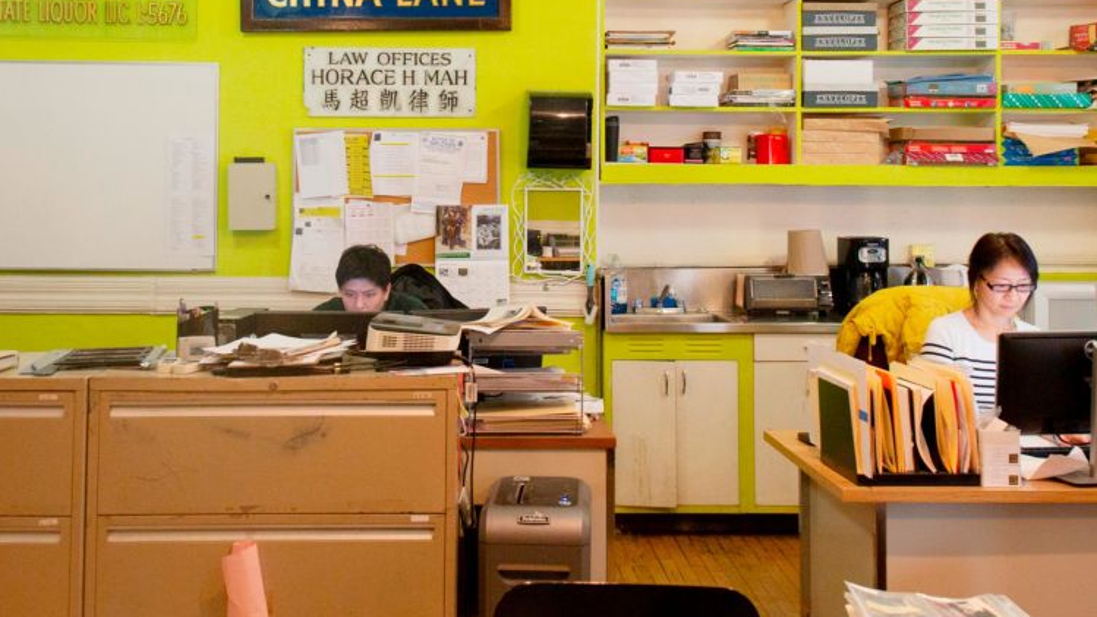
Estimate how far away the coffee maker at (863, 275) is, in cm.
525.4
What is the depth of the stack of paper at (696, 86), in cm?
525.4
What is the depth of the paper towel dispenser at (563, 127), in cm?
444.5
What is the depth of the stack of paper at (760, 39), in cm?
529.7
